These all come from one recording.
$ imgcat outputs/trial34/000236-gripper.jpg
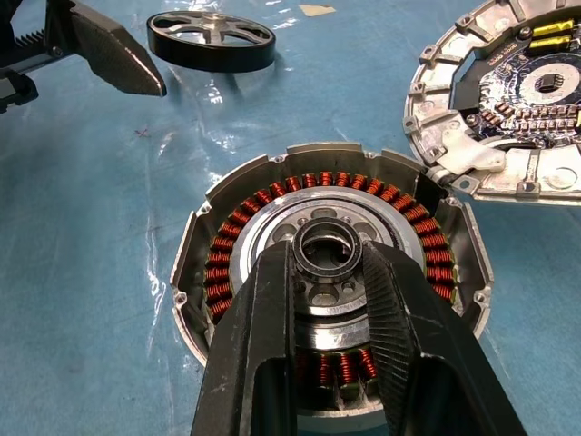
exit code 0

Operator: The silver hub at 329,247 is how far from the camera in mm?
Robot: 112 mm.
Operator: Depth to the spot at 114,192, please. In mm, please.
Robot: 190 mm.
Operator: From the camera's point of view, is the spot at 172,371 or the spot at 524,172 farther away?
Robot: The spot at 172,371.
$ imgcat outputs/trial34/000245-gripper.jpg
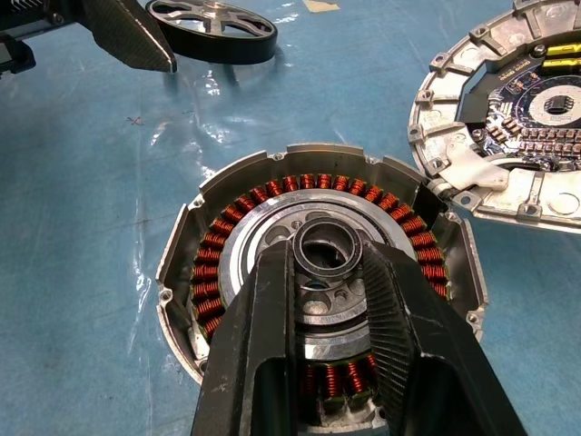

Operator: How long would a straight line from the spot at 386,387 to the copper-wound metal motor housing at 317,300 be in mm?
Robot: 30 mm.
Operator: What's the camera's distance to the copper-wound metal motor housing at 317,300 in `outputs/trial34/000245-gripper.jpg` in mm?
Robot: 98 mm.
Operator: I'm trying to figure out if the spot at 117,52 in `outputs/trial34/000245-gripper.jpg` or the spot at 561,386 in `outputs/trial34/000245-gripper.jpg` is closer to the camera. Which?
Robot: The spot at 561,386 in `outputs/trial34/000245-gripper.jpg`.
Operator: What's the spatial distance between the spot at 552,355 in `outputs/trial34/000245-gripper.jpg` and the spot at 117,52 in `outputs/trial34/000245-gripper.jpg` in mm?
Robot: 217 mm.
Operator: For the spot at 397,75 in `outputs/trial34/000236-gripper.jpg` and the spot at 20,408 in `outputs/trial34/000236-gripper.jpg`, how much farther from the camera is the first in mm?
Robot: 108 mm.
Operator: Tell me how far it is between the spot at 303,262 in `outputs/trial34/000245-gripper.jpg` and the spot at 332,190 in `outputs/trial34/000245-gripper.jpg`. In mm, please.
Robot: 30 mm.
